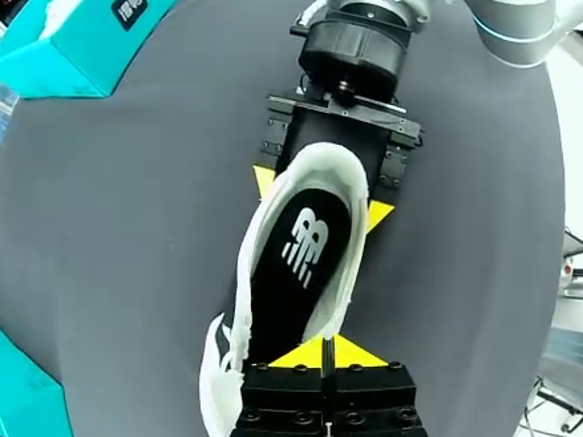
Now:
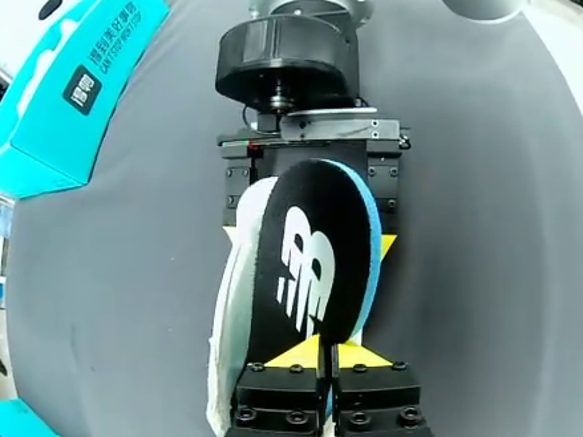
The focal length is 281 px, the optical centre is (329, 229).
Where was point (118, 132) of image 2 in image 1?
[152, 53]
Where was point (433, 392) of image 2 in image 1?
[390, 344]
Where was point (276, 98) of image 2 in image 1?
[343, 83]
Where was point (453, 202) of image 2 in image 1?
[437, 196]
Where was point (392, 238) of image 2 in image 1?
[389, 208]
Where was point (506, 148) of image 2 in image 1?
[490, 166]
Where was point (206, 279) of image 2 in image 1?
[218, 208]
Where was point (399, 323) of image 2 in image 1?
[375, 279]
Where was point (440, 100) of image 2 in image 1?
[449, 112]
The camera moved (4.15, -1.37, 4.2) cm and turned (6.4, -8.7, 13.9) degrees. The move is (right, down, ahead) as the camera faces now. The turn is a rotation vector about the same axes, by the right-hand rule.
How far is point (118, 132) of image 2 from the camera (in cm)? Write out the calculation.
Same point in image 1: (152, 53)
Lens distortion: too large to triangulate
Depth by eye ≈ 27.5 cm
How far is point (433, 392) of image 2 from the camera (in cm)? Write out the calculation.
Same point in image 1: (390, 344)
Lens distortion: too large to triangulate
Depth by eye ≈ 19.1 cm
